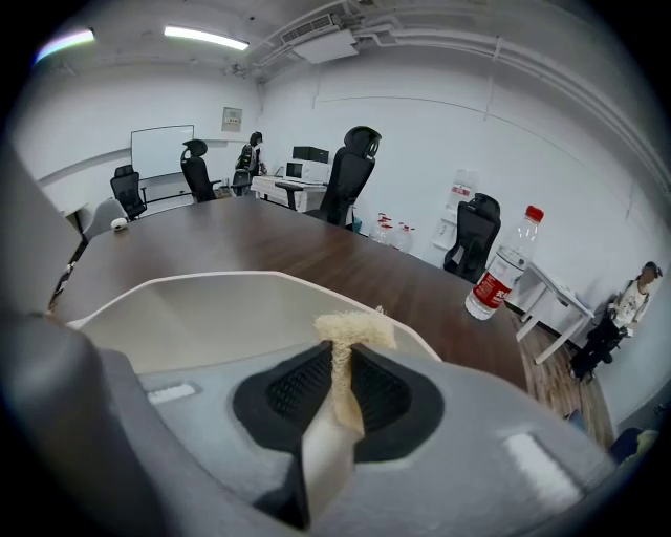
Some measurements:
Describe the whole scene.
A gripper holds a pale, rough-ended object in front of a cream, angular container on a dark wooden table. A bottle with a red cap and red label stands on the table, with black office chairs around it. Behind are white walls, a whiteboard, ceiling pipes and a person standing at the right.
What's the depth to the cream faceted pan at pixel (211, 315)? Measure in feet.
0.4
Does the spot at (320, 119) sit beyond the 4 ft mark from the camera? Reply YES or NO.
YES
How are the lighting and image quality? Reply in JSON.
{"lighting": "indoor, with ceiling strip lights", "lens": "fisheye distortion with dark corners", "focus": "background fairly clear, nearest parts at the left edge blurry"}
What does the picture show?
A wide-angle view from a gripper at a dark wooden table in a white-walled meeting room with black office chairs.
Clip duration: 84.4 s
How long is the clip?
84.4 seconds
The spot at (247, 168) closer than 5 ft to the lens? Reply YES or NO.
NO
